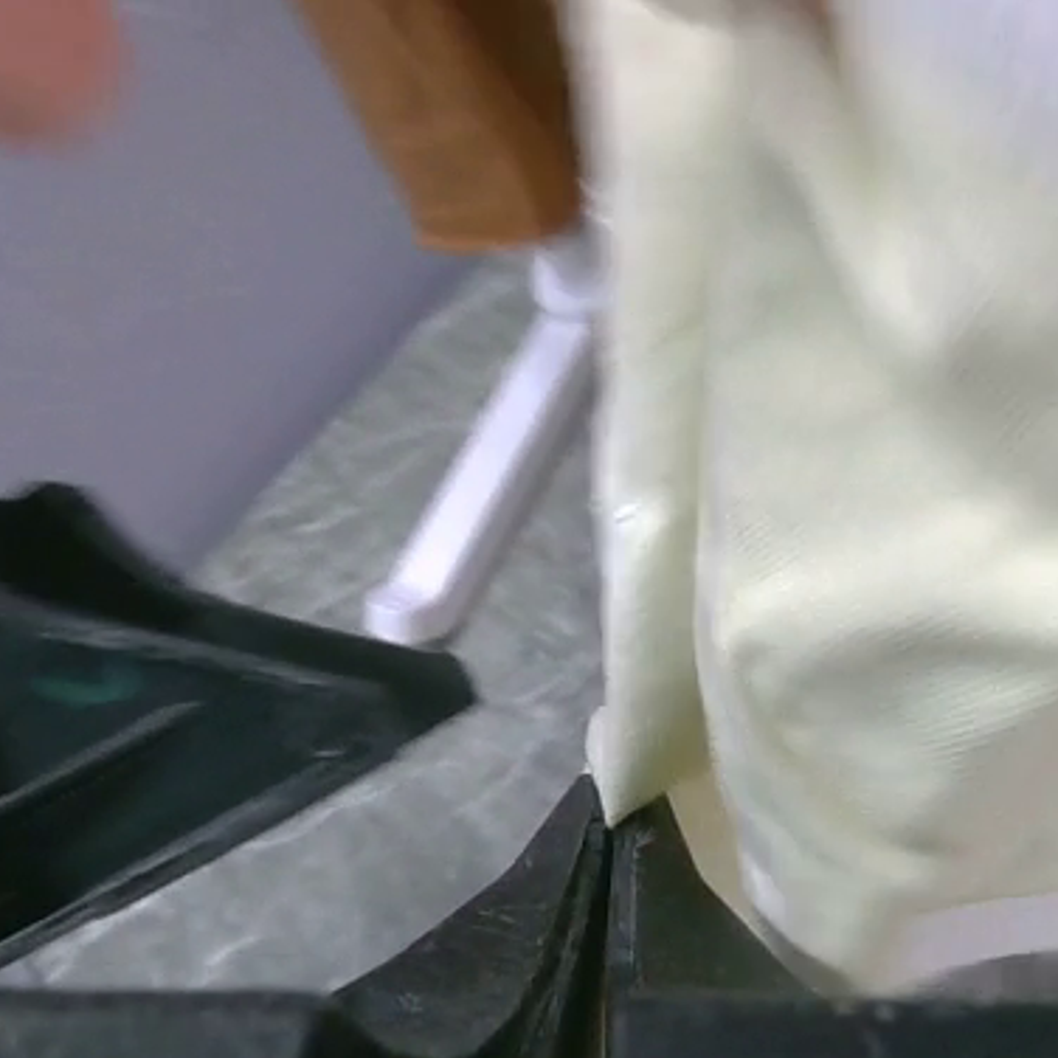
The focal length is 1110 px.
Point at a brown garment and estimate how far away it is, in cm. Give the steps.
Location: (457, 88)
Edges: (366, 127), (569, 102)
Size in pixels = √((569 - 366)² + (127 - 102)²) = 205 px
Actual size ≈ 6.1 cm
Depth = focal length × actual size / size in pixels = 1110 × 6.1 / 205 = 33.0 cm
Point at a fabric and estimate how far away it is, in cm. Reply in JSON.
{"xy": [983, 434], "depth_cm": 11.1}
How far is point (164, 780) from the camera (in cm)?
19.8
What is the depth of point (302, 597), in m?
0.522
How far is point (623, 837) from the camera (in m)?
0.118
